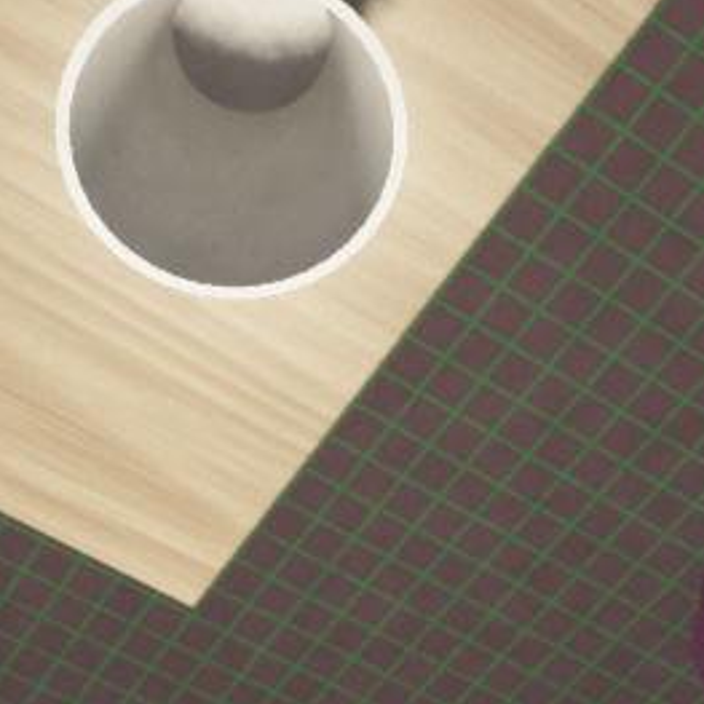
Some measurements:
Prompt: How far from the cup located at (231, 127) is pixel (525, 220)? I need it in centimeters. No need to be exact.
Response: 88 cm

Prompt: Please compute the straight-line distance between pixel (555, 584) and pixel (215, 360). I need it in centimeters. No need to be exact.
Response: 111 cm

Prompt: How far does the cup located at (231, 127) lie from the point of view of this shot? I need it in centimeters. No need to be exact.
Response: 35 cm

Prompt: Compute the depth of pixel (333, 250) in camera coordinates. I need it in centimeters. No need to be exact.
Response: 27 cm

